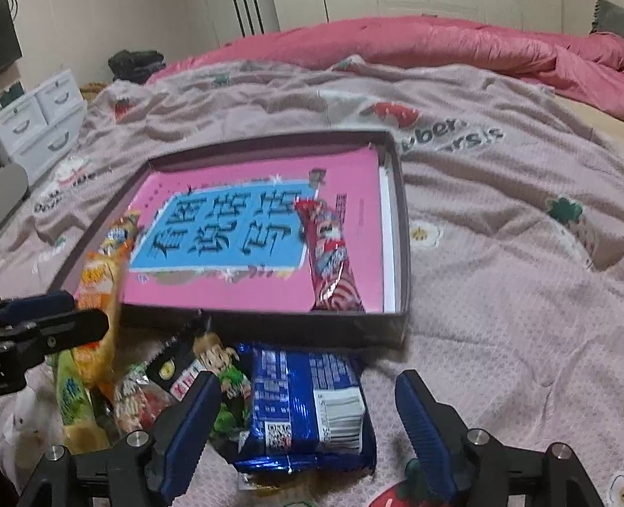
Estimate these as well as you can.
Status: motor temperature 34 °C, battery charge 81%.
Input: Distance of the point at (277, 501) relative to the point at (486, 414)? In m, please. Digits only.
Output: 0.102
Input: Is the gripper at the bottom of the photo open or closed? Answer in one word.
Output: Open
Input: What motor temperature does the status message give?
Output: 34 °C
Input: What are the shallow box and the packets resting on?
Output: A bed with a patterned sheet
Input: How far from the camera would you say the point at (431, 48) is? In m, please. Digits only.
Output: 0.561
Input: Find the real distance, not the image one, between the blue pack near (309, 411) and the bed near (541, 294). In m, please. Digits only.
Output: 0.163
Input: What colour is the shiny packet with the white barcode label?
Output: Dark blue
